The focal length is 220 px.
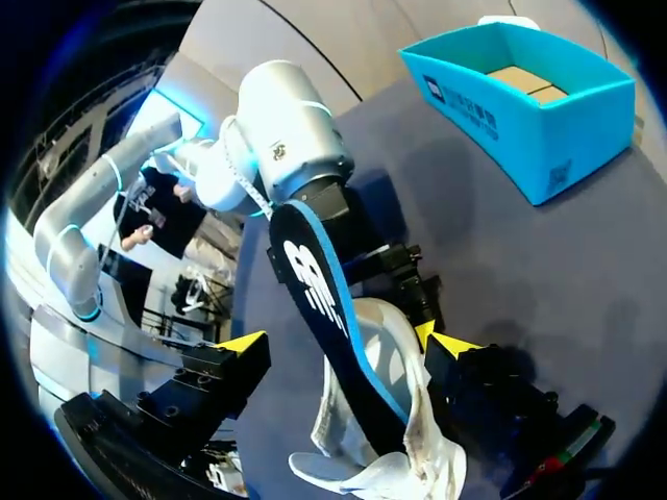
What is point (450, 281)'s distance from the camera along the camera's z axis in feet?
0.762

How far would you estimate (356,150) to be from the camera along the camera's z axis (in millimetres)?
458

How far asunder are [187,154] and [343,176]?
0.391 meters

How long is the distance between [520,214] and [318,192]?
0.237 meters

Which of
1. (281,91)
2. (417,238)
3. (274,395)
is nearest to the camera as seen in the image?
(281,91)

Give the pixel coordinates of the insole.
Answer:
(318, 297)

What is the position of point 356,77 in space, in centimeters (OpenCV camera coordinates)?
(5.5, -111.6, 103.5)

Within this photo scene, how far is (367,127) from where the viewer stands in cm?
48.0

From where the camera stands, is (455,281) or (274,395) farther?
(274,395)

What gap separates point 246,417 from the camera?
1.073 feet

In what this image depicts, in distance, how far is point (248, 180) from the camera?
0.765 ft

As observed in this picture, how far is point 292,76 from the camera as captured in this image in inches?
7.25

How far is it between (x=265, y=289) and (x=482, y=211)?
0.423 metres

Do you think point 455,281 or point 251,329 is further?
point 251,329

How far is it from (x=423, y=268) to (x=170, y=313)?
112.85 inches

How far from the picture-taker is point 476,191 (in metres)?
0.252

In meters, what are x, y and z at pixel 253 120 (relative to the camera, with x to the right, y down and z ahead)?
(-0.102, -0.147, 0.188)

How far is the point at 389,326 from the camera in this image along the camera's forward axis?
16.3 cm
